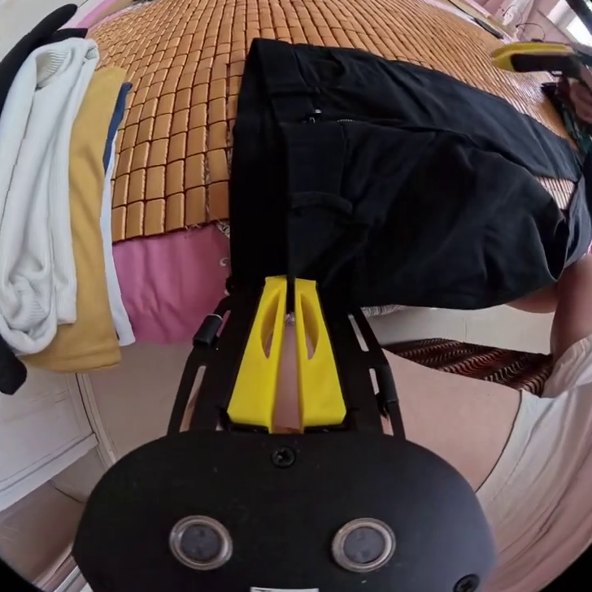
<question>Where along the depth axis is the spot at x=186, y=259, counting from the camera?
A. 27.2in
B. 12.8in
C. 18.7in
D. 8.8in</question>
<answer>D. 8.8in</answer>
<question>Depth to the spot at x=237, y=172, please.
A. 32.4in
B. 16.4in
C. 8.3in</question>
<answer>C. 8.3in</answer>
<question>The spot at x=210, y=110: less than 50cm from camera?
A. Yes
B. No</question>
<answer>A. Yes</answer>
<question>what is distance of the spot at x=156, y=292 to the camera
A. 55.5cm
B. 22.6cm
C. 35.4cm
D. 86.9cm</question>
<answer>B. 22.6cm</answer>
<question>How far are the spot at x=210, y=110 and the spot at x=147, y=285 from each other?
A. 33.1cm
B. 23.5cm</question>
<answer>B. 23.5cm</answer>
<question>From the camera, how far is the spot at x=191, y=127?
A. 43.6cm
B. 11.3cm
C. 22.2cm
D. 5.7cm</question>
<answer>C. 22.2cm</answer>
